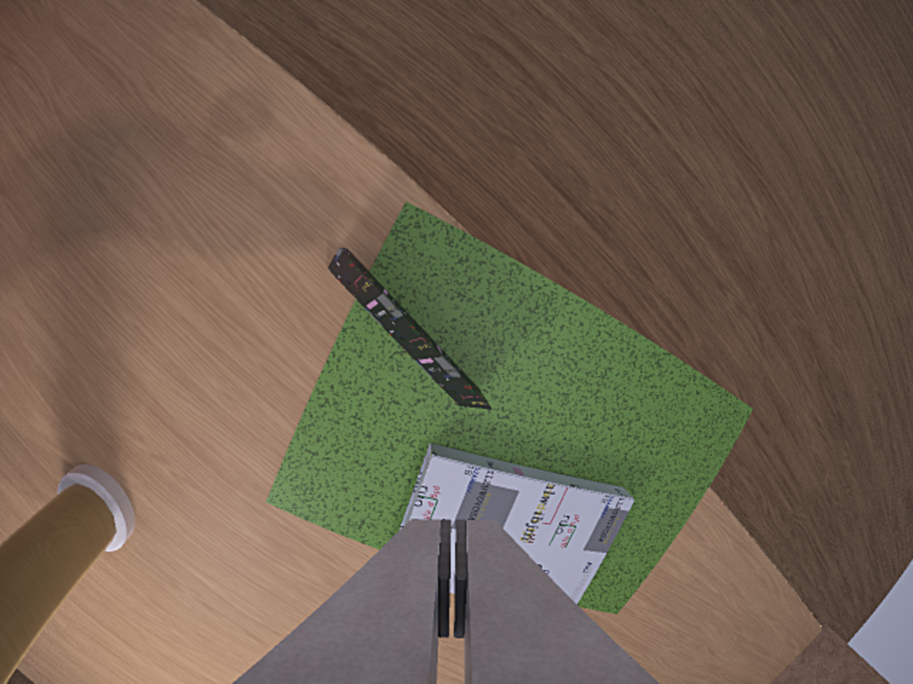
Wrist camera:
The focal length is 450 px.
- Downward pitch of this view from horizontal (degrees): 77
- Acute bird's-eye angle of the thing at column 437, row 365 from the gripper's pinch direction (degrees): 47
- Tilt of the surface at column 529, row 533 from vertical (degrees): 90
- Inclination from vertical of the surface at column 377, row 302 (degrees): 23
